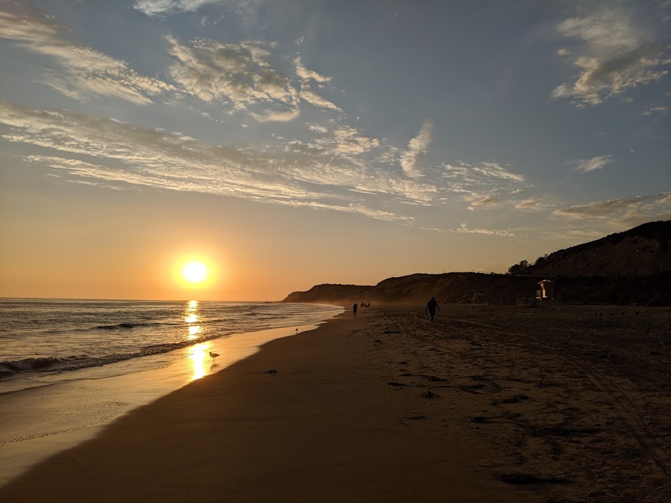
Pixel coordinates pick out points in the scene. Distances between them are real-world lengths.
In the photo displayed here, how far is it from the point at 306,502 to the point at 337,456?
1.30m

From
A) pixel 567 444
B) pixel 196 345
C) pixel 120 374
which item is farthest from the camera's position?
pixel 196 345

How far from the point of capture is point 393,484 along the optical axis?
4578mm

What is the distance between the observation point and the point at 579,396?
754 cm

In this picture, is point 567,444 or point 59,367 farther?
point 59,367

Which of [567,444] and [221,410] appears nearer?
[567,444]

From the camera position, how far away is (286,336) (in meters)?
26.7

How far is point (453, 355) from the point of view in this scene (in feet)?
44.3

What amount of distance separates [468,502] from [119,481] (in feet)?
13.0

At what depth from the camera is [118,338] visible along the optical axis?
26.3 m

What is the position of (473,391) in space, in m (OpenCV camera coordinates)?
(2.75, 2.80, 8.49)

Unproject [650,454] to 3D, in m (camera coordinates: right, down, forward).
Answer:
(3.63, 2.34, 4.91)

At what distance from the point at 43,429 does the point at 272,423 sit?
4.07 m

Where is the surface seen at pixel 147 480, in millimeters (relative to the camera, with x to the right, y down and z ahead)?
(-2188, 2669, 4965)

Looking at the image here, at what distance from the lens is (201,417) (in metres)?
7.81

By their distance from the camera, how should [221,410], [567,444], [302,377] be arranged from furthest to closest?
[302,377] > [221,410] > [567,444]

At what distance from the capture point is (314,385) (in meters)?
10.3

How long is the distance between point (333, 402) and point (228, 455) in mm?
3106

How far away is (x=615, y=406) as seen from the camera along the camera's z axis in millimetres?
6820

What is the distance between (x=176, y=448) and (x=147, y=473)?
3.08ft

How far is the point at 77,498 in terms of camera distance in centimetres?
465

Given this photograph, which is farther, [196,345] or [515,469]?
[196,345]

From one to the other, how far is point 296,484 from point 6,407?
8.25m
